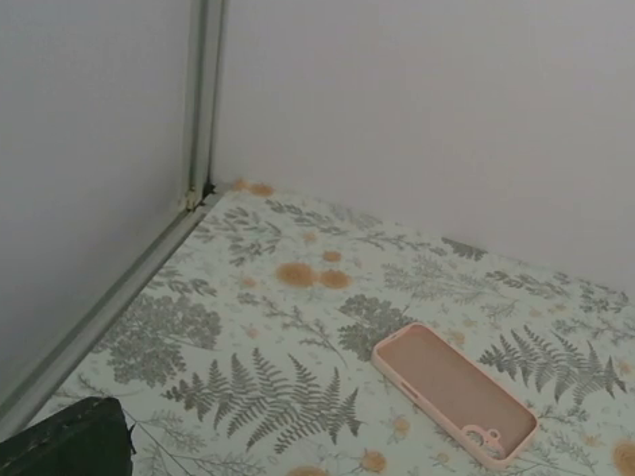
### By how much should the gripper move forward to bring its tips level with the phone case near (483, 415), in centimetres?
31.7

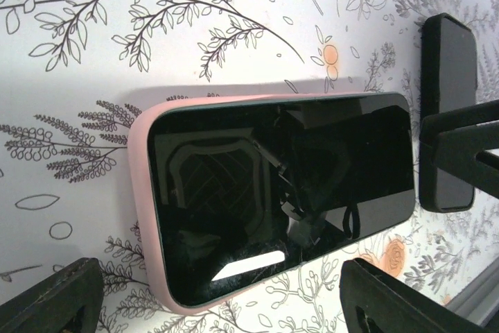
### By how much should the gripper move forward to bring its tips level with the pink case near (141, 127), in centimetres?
1.9

